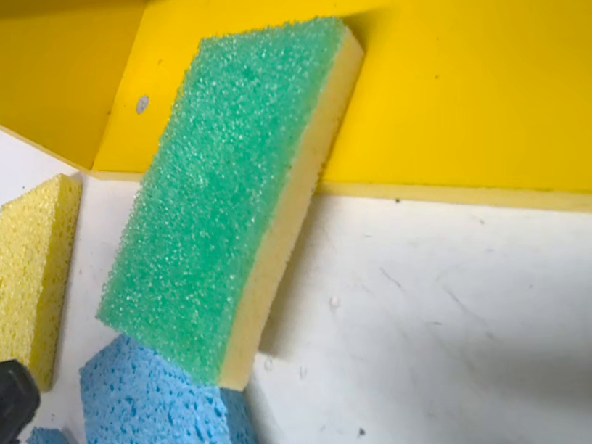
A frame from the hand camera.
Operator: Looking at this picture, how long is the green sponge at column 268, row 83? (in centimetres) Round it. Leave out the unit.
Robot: 11
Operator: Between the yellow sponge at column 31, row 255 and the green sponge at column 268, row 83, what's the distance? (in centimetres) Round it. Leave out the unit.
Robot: 19
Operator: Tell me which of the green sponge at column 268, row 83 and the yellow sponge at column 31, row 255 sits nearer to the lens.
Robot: green sponge
